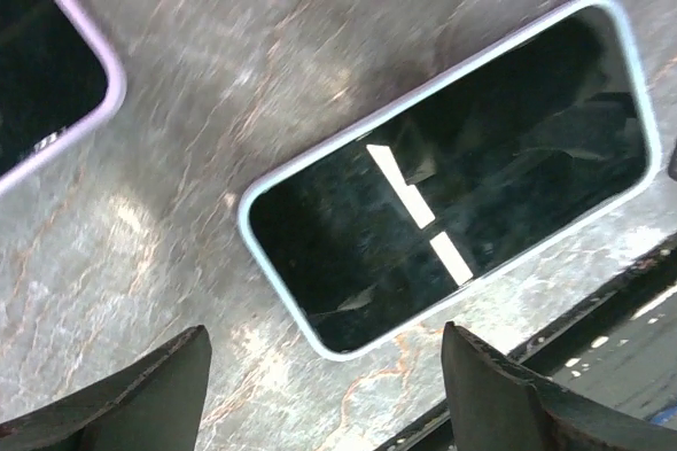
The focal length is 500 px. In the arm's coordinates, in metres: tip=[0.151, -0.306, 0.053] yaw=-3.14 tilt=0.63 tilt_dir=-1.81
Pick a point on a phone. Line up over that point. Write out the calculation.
Phone: pixel (505, 154)
Going straight down, the gripper lands at: (311, 304)
Offset right in the picture ≈ 0.071 m
Offset up in the picture ≈ 0.054 m
Picture right, in the arm's axes = (cos(yaw), sin(yaw)) = (cos(-3.14), sin(-3.14)) = (-1.000, -0.002)
Picture up, in the arm's axes = (-sin(yaw), cos(yaw)) = (0.002, -1.000)
Move = offset right × picture right + offset up × picture up = 0.071 × (-1.000, -0.002) + 0.054 × (0.002, -1.000) = (-0.071, -0.054) m
Target = tip + move = (0.151, -0.306) + (-0.071, -0.054) = (0.080, -0.360) m
Distance to move = √((-0.071)² + (-0.054)²) = 0.089 m
Lined up to begin with (within 0.02 m)? 0.089 ≥ 0.02, so no
